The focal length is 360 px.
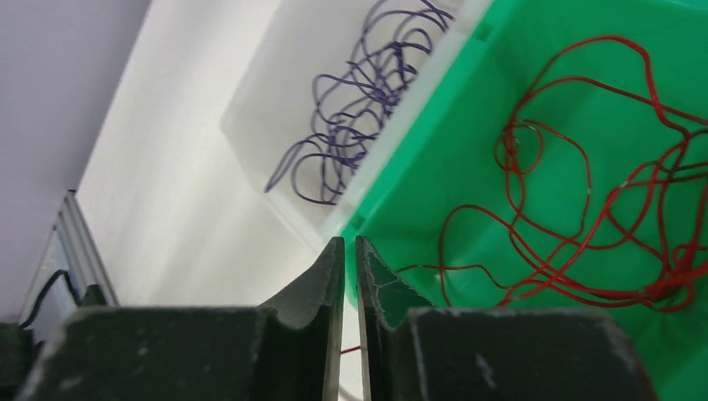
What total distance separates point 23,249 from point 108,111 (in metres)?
0.284

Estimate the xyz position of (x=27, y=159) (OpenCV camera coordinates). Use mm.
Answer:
(-492, -64, 543)

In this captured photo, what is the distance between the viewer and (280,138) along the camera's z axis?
261 mm

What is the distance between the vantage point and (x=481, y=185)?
0.199 meters

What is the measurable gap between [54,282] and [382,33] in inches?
25.72

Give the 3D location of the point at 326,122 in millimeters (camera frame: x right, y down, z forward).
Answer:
(-19, -58, 265)

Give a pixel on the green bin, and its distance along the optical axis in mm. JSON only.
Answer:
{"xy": [434, 167], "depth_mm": 159}

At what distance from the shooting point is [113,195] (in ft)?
1.611

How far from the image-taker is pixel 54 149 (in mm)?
556

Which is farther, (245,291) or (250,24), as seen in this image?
(250,24)

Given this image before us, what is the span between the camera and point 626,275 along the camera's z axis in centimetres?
16.0

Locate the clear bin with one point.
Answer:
(267, 100)

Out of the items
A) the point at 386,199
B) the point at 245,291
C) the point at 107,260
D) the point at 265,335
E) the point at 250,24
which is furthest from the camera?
the point at 107,260

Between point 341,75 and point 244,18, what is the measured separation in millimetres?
169

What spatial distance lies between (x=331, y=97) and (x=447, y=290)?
0.158 meters

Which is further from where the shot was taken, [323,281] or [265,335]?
[323,281]

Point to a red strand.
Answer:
[352, 349]

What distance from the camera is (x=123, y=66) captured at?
21.67 inches

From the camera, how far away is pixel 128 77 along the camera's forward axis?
511mm

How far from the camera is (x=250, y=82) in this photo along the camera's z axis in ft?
0.868
